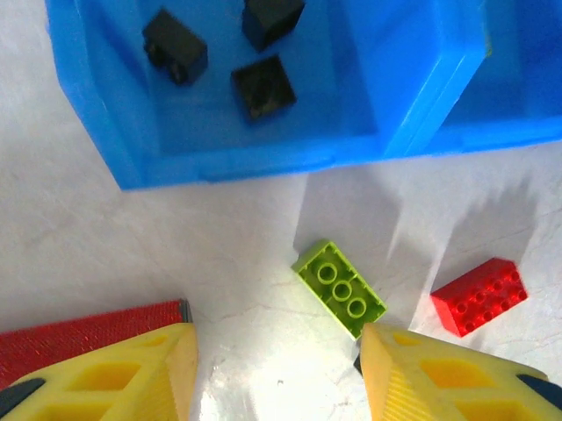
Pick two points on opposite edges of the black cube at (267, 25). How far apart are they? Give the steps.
Physical size ≈ 3.5 cm
Edge pixels: (242, 25), (295, 25)
Size in the image = 295 − 242 = 53 px
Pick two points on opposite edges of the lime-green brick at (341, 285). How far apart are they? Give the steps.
Physical size ≈ 3.1 cm
Edge pixels: (322, 302), (358, 272)
Size in the image = √((358 − 322)² + (302 − 272)²) = 47 px
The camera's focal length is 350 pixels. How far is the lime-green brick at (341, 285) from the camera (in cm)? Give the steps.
Distance = focal length × physical size / size in the image = 350 × 3.1 / 47 = 23.1 cm
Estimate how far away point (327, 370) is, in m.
0.252
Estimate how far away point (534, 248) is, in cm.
27.9
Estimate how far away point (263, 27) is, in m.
0.202
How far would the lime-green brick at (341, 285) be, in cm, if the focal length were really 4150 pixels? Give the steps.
Distance = focal length × physical size / size in the image = 4150 × 3.1 / 47 = 273.7 cm
